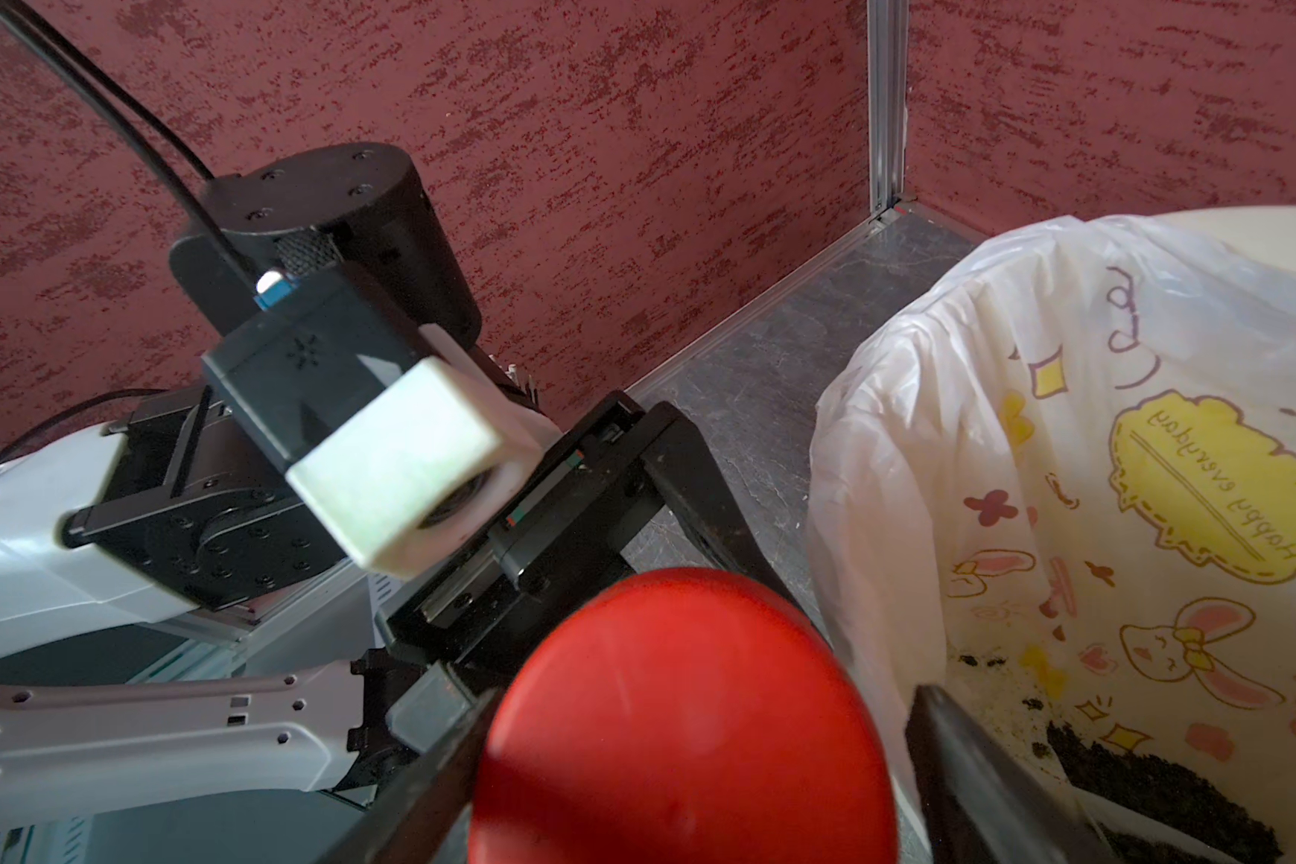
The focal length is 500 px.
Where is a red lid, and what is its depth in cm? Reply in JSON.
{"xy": [682, 765], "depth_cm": 7.2}
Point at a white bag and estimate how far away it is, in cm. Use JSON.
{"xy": [1119, 451], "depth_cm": 24.4}
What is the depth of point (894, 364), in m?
0.20
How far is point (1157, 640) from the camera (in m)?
0.29
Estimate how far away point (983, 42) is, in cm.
52.1
